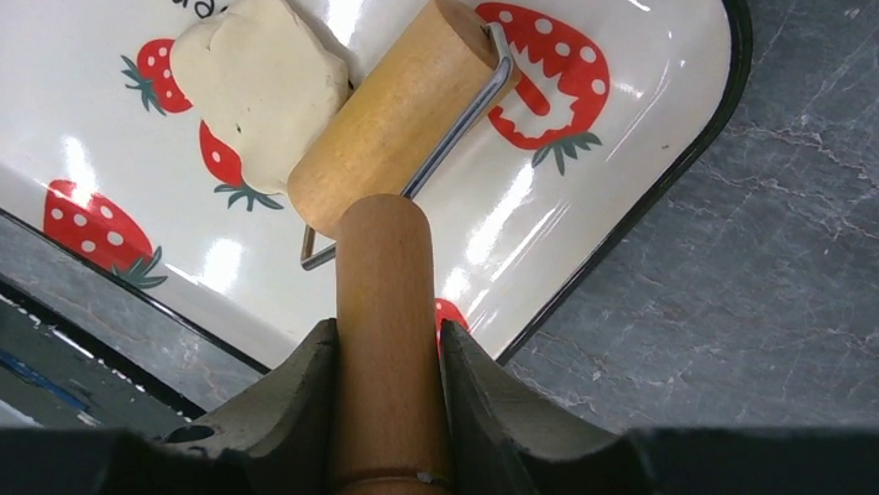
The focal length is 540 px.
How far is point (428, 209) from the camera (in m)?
0.239
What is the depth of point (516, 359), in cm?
27.0
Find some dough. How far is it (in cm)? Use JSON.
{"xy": [260, 78], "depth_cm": 22.2}
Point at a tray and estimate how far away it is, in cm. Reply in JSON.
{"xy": [31, 103], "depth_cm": 27.1}
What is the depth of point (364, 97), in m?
0.188
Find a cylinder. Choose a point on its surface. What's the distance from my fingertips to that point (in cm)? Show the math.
Where the fingertips would meet: pixel (393, 331), depth ≈ 14.9 cm
Cylinder: pixel (372, 146), depth ≈ 19.0 cm
Ahead = object depth - fingertip depth = 19.0 - 14.9 = 4.1 cm
Right of the fingertips ≈ -0.8 cm
Down from the fingertips ≈ -6.1 cm
Distance = sqrt(ahead^2 + right^2 + down^2) = sqrt(4.1^2 + (-0.8)^2 + (-6.1)^2) = 7.4 cm
